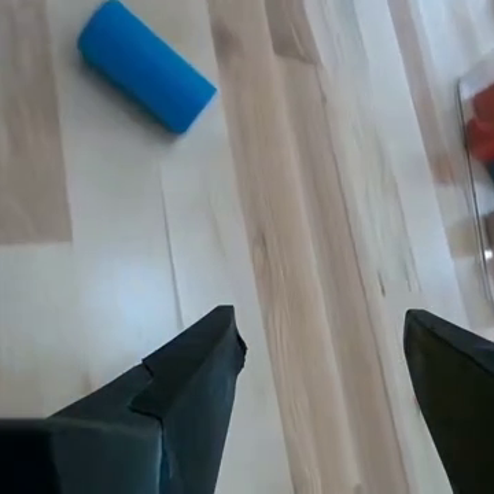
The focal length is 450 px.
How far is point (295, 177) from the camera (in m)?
0.270
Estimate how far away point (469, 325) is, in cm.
33.3
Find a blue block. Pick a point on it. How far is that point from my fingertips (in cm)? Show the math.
Where the fingertips would meet: at (326, 326), depth ≈ 10.9 cm
Blue block: at (122, 48), depth ≈ 19.8 cm
Ahead = object depth − fingertip depth = 19.8 − 10.9 = 8.9 cm
Right of the fingertips ≈ -8.2 cm
Down from the fingertips ≈ -10.8 cm
Total distance = √(ahead² + right² + down²) = √(8.9² + (-8.2)² + (-10.8)²) = 16.2 cm
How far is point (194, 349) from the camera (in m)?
0.081
